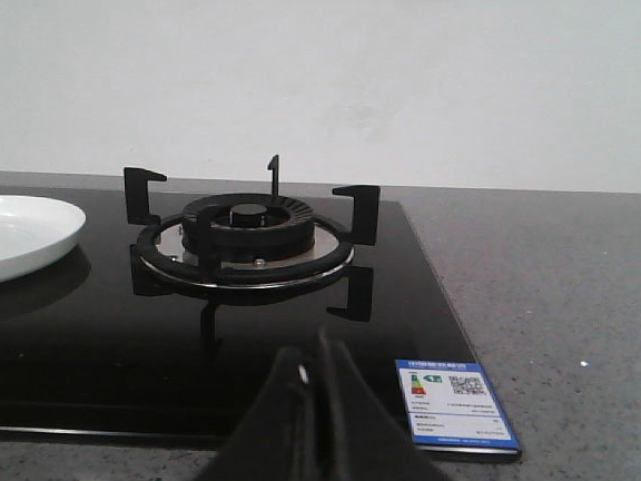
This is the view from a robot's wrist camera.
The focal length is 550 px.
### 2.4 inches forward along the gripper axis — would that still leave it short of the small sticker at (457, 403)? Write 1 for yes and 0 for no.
1

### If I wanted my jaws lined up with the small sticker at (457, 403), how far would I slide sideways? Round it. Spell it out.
Right three inches.

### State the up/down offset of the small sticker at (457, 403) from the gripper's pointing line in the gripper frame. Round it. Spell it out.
Down four inches.

